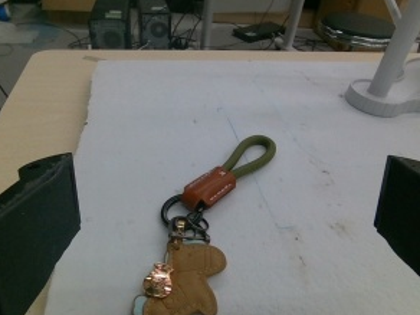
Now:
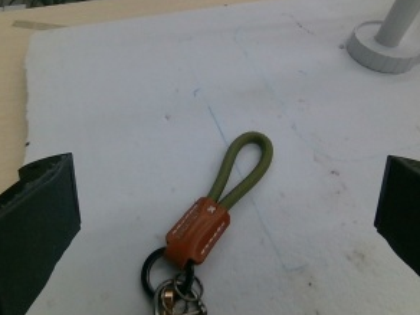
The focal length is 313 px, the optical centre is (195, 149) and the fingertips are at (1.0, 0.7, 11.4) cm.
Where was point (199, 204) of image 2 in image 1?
[213, 171]
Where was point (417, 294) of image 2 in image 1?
[388, 259]
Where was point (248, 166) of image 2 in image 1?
[254, 157]
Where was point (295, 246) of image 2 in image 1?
[287, 213]
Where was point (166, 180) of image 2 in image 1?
[188, 158]
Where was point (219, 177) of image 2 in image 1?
[230, 159]
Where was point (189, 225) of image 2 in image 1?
[203, 181]
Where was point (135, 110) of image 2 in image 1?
[171, 114]
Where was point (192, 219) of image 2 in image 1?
[206, 178]
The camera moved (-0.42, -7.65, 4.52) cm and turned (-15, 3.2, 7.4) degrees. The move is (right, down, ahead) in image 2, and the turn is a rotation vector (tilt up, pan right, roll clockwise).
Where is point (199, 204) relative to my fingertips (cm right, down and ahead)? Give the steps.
In image 1: (213, 171)
Lens distortion: small
With the camera's turn undone = (213, 171) rotated by (15, -3.2, -7.4) degrees = (193, 87)
Parallax in y = 87 − 204 = -117 px
Pixels from centre = 87 − 149 = -62 px
Depth = (focal length × move down − pixels from centre × move ahead) ÷ parallax = (313 × (-7.65) − (-62) × 4.52) ÷ (-117) = (-2394.45 − (-280.24)) ÷ (-117) = -2114.21 ÷ (-117) = 18.1 cm
Right of the camera = (x − centre x) × depth ÷ focal length = (199 − 195) × 18.1 ÷ 313 = 0.2 cm
Down from the camera = (y − centre y) × depth ÷ focal length = (204 − 149) × 18.1 ÷ 313 = 3.2 cm
From the fingertips = (right, down, depth) − fingertips = (0.2, 3.2, 18.1) − (1.0, 0.7, 11.4) = (-0.8, 2.5, 6.7) cm
Between the fingers? no
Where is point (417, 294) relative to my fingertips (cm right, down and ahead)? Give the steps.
In image 1: (388, 259)
Lens distortion: small
With the camera's turn undone = (388, 259) rotated by (15, -3.2, -7.4) degrees = (363, 149)
Parallax in y = 149 − 294 = -145 px
Pixels from centre = 149 − 149 = 0 px
Depth = (focal length × move down − pixels from centre × move ahead) ÷ parallax = (313 × (-7.65) − 0 × 4.52) ÷ (-145) = (-2394.45 − 0) ÷ (-145) = -2394.45 ÷ (-145) = 16.5 cm
Right of the camera = (x − centre x) × depth ÷ focal length = (417 − 195) × 16.5 ÷ 313 = 11.7 cm
Down from the camera = (y − centre y) × depth ÷ focal length = (294 − 149) × 16.5 ÷ 313 = 7.6 cm
From the fingertips = (right, down, depth) − fingertips = (11.7, 7.6, 16.5) − (1.0, 0.7, 11.4) = (10.7, 6.9, 5.1) cm
Between the fingers? no
